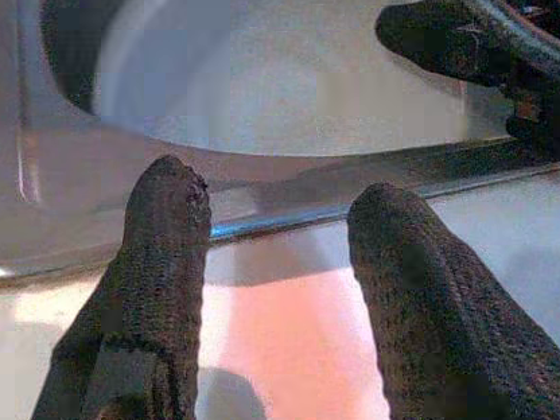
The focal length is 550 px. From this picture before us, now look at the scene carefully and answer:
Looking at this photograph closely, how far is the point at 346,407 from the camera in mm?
124

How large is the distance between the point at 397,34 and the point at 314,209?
0.10m

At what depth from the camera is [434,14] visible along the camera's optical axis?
213 millimetres

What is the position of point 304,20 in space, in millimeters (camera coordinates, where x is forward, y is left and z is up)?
(257, -12, 90)

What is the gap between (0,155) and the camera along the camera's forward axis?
18.5 cm

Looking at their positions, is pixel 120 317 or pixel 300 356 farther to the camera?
pixel 300 356

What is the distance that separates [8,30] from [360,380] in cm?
28.6

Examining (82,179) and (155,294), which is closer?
(155,294)

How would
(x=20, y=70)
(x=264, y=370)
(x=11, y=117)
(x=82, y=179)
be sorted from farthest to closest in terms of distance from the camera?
(x=20, y=70), (x=11, y=117), (x=82, y=179), (x=264, y=370)

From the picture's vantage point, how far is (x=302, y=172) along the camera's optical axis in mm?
196

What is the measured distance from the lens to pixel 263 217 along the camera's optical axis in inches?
6.60

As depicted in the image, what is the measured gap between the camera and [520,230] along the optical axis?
18.0cm

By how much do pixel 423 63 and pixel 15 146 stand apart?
0.16 m

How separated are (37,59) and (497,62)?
21.8 cm

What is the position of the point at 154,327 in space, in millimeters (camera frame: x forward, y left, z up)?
(64, 15, -14)

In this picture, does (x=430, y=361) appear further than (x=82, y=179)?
No

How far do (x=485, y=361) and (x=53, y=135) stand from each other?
0.600 ft

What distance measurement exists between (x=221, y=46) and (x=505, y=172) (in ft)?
0.44

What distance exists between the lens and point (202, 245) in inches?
3.57

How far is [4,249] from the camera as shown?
0.14 m

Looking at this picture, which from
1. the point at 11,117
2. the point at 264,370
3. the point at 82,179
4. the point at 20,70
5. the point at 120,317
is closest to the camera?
the point at 120,317

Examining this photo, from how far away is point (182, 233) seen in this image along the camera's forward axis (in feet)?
0.27

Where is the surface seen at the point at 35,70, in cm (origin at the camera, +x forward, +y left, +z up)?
(25.7, 12.1, 6.9)
